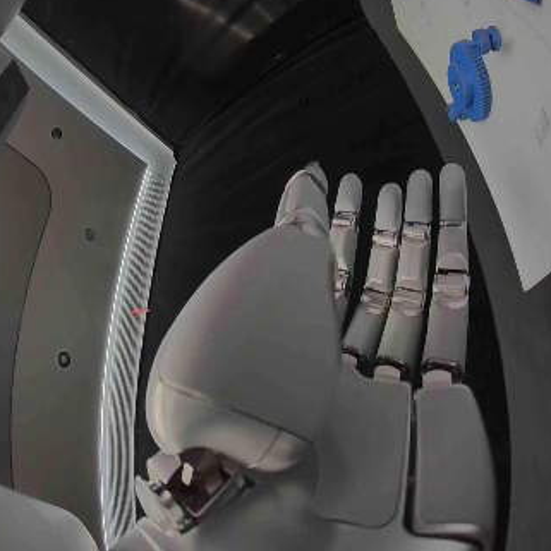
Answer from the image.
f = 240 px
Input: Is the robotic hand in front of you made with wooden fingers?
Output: No, they look like metal or plastic.
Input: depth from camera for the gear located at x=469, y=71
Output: 11.6 cm
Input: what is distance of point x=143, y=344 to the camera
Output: 131.3 cm
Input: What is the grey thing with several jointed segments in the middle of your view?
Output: A robotic hand.
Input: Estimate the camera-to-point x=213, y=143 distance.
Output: 122.3 cm
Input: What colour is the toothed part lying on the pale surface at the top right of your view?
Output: The toothed part is blue.
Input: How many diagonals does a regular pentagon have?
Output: A regular pentagon has five diagonals.
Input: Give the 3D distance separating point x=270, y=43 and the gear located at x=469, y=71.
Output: 110.9 cm
